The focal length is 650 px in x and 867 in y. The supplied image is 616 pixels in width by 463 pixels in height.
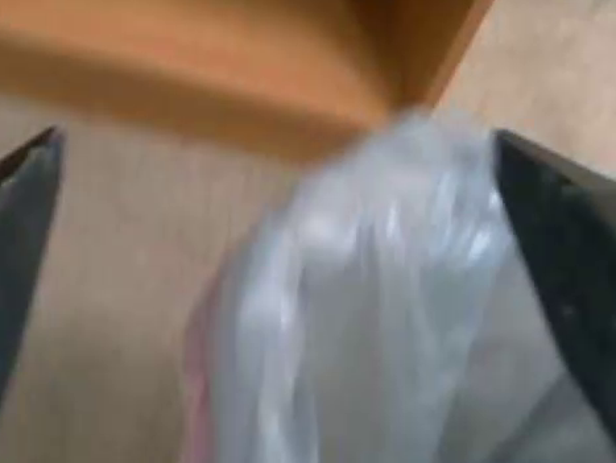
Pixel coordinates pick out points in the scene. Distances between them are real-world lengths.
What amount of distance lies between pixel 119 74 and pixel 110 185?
0.207 feet

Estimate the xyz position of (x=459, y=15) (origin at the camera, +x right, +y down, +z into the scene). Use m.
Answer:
(0.101, -0.110, 0.443)

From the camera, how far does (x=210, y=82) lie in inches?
18.20

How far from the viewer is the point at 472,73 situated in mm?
694

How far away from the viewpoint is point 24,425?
0.377 meters

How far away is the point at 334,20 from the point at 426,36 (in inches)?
3.30

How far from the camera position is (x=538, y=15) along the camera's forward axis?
0.786 meters

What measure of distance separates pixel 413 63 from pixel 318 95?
0.076 m

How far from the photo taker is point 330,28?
0.528m

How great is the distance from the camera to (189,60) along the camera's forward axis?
461 mm

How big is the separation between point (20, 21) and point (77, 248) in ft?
0.417

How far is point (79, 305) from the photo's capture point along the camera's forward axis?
0.422m

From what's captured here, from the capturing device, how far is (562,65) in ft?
2.476

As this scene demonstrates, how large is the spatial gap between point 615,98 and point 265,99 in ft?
1.547

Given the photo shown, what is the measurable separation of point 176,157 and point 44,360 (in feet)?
0.520

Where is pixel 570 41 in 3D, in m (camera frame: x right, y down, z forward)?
(0.302, -0.168, 0.783)

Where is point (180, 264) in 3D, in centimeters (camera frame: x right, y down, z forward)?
(-9.4, 1.8, 46.2)

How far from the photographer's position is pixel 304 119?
493 mm
